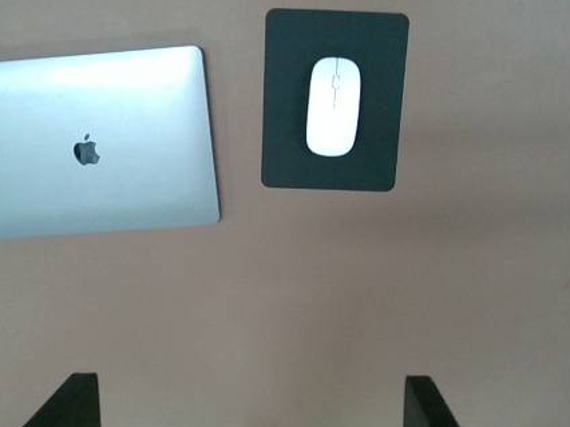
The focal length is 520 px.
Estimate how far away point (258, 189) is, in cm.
64.4
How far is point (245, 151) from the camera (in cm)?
63.2
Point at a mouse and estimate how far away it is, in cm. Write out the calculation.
Pixel: (335, 80)
Edge pixels: (329, 155), (338, 56)
Span in the image = sqrt((338 - 329)^2 + (155 - 56)^2) = 99 px
Real span ≈ 11.3 cm
Distance = focal length * real span / span in the image = 520 * 11.3 / 99 = 59.4 cm
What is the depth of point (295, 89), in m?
0.613
